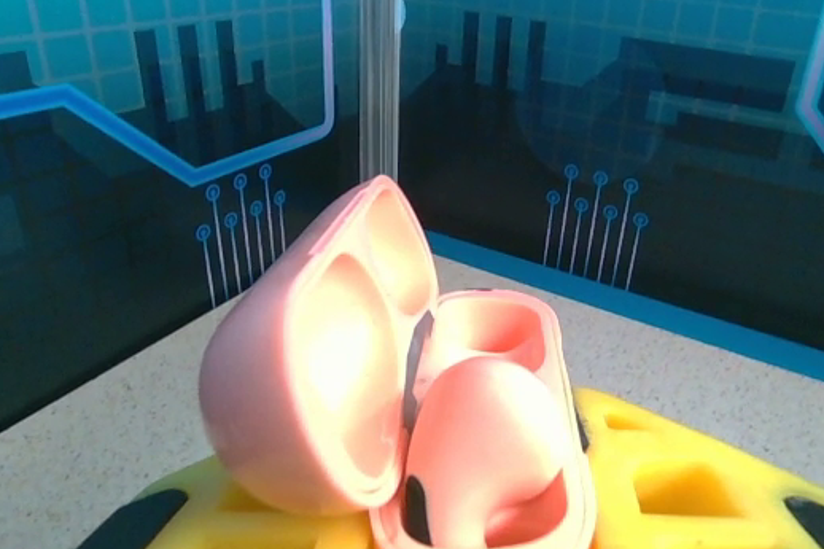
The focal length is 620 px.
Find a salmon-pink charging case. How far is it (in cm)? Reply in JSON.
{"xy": [323, 360], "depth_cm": 5.7}
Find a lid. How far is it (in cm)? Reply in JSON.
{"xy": [274, 382], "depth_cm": 4.6}
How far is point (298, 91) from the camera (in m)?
0.715
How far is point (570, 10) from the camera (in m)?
0.684
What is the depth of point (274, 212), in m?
0.727
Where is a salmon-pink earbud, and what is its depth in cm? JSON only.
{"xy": [490, 446], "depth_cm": 5.5}
